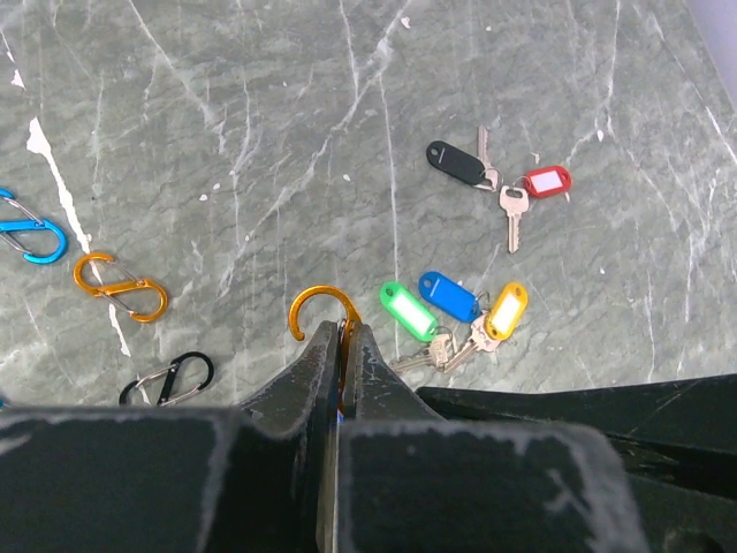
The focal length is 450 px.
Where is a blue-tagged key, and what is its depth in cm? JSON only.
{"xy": [439, 290], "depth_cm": 30.9}
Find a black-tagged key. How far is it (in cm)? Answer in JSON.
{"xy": [446, 158], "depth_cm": 33.1}
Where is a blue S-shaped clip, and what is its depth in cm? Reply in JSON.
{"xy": [35, 224], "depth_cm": 23.7}
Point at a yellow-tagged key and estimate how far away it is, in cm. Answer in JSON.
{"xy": [502, 319], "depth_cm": 32.0}
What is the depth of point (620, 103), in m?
0.408
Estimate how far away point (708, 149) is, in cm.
43.9
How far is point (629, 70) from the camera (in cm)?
42.0
